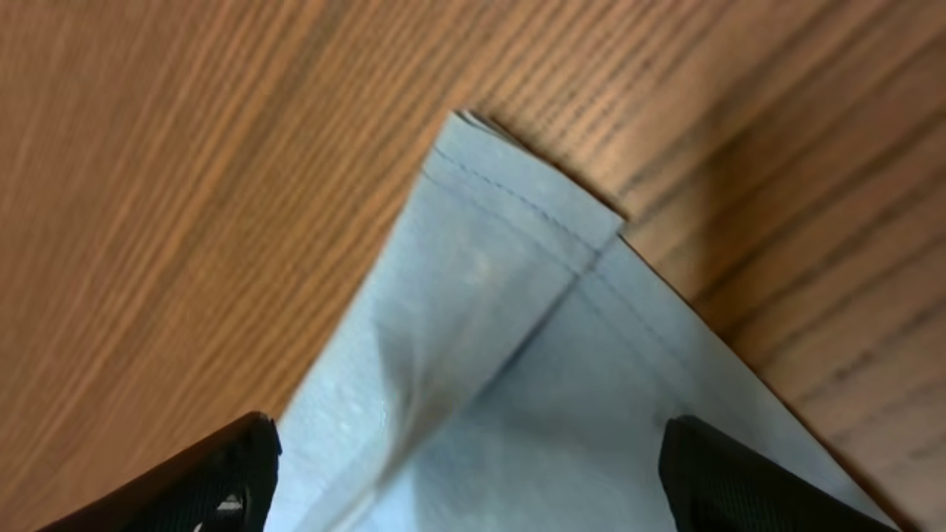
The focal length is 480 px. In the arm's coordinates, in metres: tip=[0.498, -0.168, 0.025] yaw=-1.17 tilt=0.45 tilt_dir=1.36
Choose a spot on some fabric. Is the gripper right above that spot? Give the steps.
Fabric: pixel (513, 362)
Going straight down, the gripper lands at: (509, 385)
Gap right in the image ≈ 0.001 m
Gap up in the image ≈ 0.006 m
Image right, in the arm's axes = (cos(yaw), sin(yaw)) = (cos(-1.17), sin(-1.17)) = (0.390, -0.921)
Image up, in the arm's axes = (-sin(yaw), cos(yaw)) = (0.921, 0.390)
Move = gap right × image right + gap up × image up = 0.001 × (0.390, -0.921) + 0.006 × (0.921, 0.390) = (0.006, 0.001) m
New position = tip + move = (0.498, -0.168) + (0.006, 0.001) = (0.504, -0.167) m
Distance to move = √(0.006² + 0.001²) = 0.006 m
Lined up (within 0.02 m)? 0.006 < 0.02, so yes
